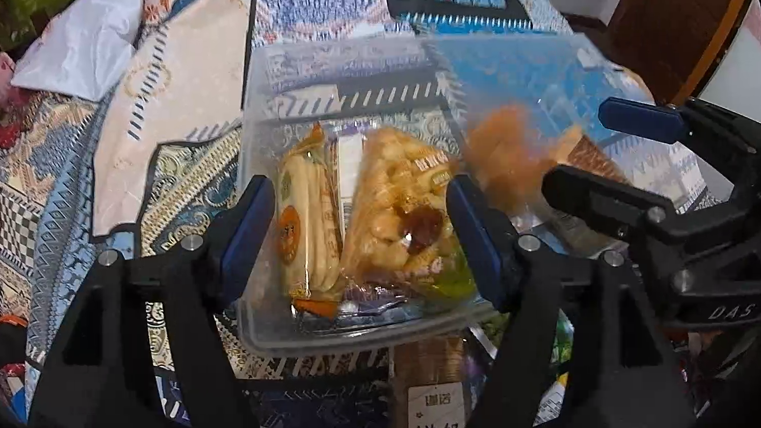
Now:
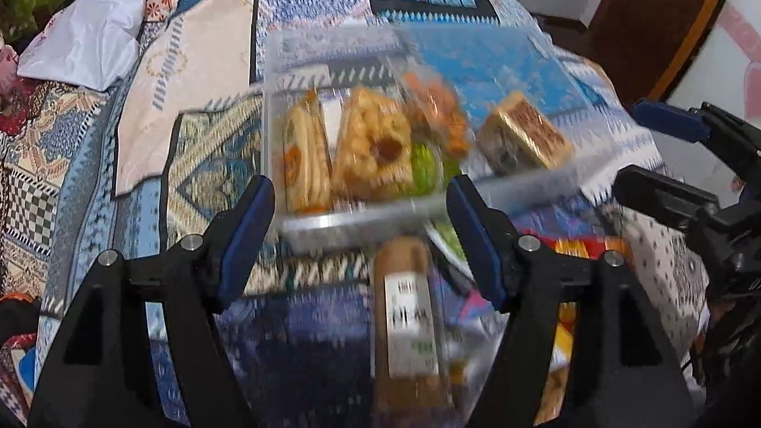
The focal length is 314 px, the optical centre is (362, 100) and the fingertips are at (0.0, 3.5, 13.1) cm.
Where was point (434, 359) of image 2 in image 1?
out of view
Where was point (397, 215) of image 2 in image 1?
[431, 325]
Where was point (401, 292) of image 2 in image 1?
[429, 403]
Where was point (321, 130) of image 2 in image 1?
[328, 187]
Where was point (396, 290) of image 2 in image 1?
[422, 403]
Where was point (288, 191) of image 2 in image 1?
[283, 269]
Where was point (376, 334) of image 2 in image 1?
out of view
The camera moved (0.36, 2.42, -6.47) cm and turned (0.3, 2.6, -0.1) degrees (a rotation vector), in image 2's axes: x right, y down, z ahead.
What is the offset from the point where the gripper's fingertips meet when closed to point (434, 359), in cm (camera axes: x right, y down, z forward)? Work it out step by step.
Match in image 1: out of view, so can't triangulate
Depth by eye ≈ 11.2 cm
Right of the camera ≈ 3.5 cm
Down from the camera ≈ 12.8 cm
Offset = (right, down, depth) - fingertips = (3.5, 12.8, 11.2) - (0.0, 3.5, 13.1) = (3.5, 9.3, -1.9) cm
Between the fingers? no
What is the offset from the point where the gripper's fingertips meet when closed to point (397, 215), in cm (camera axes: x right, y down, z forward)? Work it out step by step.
Match in image 1: (431, 325)
Lens distortion: too large to triangulate
Depth by eye ≈ 15.3 cm
Right of the camera ≈ 1.8 cm
Down from the camera ≈ 5.9 cm
Offset = (right, down, depth) - fingertips = (1.8, 5.9, 15.3) - (0.0, 3.5, 13.1) = (1.8, 2.4, 2.2) cm
Between the fingers? no
